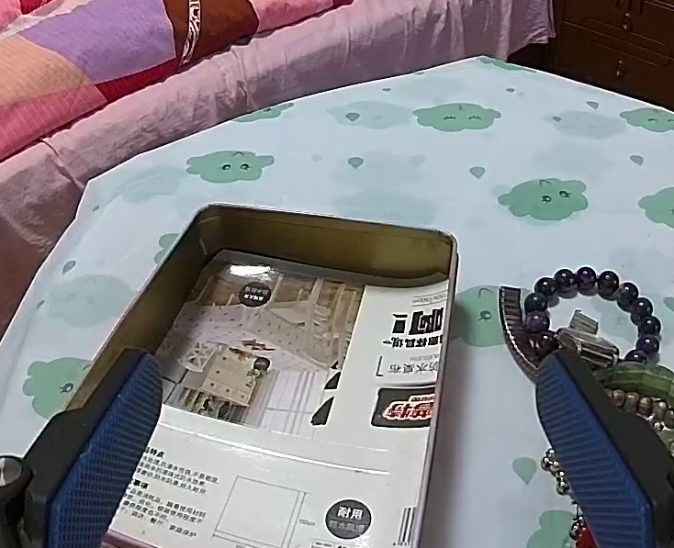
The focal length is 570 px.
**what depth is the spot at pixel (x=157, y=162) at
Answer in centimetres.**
43.1 centimeters.

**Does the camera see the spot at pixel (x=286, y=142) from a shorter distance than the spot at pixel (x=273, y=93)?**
Yes.

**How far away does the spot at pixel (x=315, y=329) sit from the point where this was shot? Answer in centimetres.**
30.9 centimeters.

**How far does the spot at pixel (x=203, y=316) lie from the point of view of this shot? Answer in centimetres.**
31.8 centimeters.

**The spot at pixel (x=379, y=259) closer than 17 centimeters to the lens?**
No.

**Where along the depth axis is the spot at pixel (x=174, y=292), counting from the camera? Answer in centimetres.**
30.7 centimeters.

